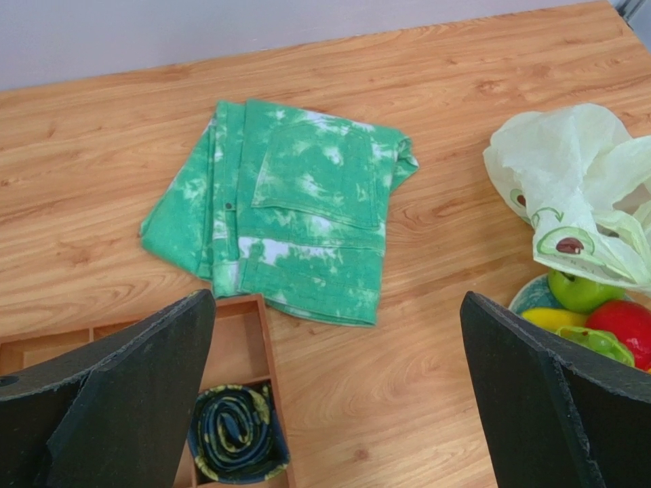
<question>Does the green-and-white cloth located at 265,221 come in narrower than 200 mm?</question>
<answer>nope</answer>
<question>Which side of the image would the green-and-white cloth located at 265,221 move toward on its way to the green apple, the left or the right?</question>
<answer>right</answer>
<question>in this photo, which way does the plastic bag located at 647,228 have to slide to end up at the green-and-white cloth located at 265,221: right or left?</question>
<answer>left</answer>
